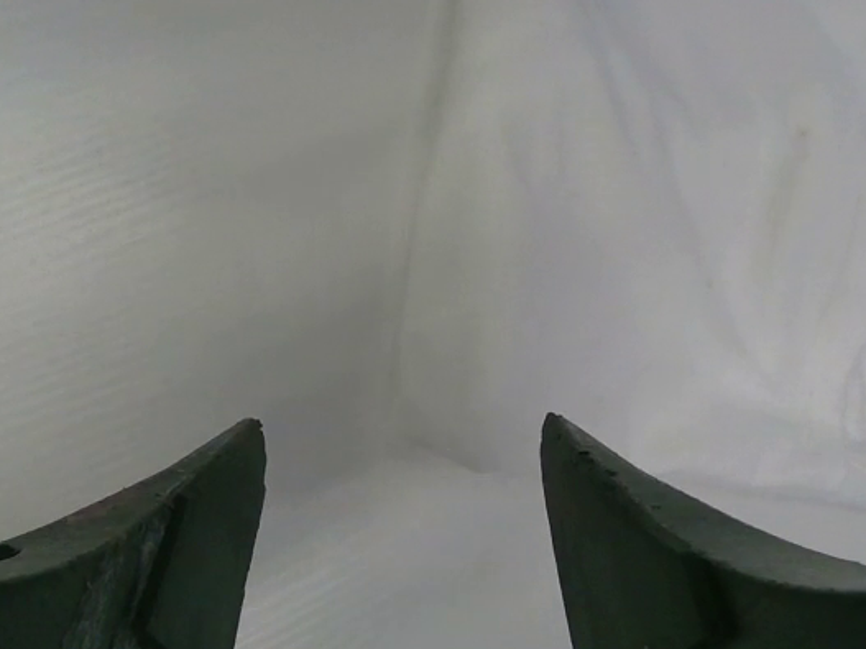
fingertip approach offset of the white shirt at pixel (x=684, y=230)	11.2 cm
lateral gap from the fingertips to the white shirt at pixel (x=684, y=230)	10.5 cm to the right
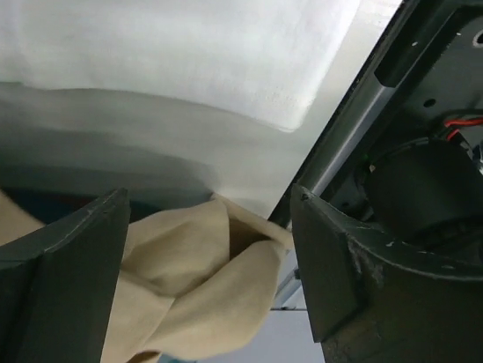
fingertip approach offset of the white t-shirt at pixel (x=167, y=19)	6.4 cm
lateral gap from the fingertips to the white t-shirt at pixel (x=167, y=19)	1.9 cm to the left
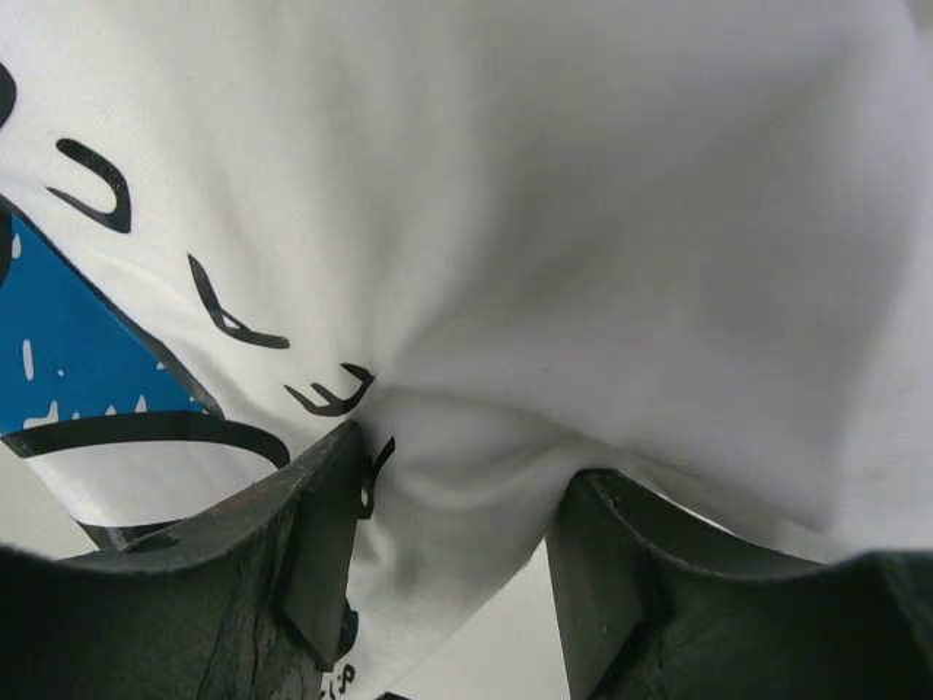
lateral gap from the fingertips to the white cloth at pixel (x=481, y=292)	0.7 cm to the right
